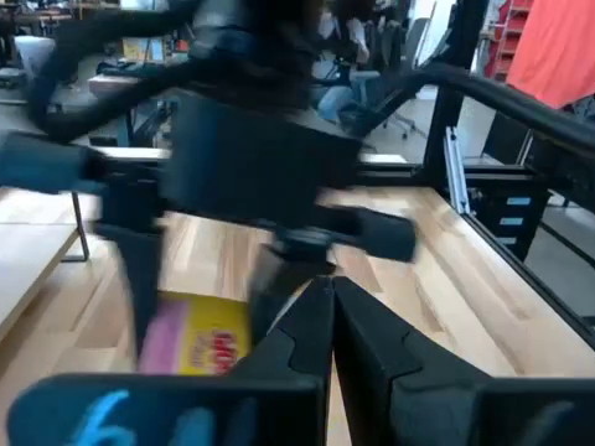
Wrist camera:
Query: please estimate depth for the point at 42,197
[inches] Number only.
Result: 24.1
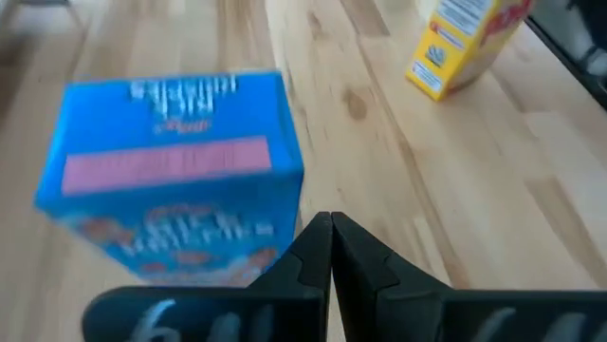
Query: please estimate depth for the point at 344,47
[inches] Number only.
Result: 12.6
